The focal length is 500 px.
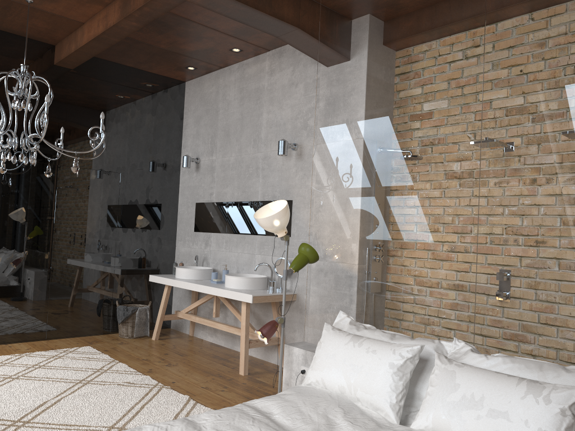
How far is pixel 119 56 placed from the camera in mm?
5946

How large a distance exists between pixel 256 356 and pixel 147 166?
2.85 meters

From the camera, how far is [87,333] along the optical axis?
5.96m

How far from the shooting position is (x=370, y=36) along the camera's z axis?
3652mm

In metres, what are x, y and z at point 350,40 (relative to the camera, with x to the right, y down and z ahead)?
(0.48, -1.34, 3.79)

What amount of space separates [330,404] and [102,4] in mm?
4027

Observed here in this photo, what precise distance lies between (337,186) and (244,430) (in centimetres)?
200

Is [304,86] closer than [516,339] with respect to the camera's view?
No

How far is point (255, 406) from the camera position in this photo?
2.77 meters

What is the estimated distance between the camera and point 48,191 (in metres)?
5.65

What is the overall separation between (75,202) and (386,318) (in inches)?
162

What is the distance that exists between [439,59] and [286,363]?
7.95ft

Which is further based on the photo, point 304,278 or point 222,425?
point 304,278

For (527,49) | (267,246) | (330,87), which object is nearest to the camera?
(527,49)

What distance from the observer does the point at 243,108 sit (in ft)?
19.1

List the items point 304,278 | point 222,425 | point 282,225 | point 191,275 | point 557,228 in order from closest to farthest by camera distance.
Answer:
point 222,425, point 557,228, point 282,225, point 304,278, point 191,275

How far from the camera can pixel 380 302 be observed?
3.43 meters

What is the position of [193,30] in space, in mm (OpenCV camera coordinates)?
(-957, -1884, 5069)

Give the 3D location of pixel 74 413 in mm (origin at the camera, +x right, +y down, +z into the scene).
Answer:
(-1486, 1384, 3482)

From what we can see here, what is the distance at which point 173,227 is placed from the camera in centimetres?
673

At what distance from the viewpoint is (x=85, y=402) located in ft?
12.1

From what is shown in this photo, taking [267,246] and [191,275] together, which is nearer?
[267,246]

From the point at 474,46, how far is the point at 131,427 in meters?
3.27
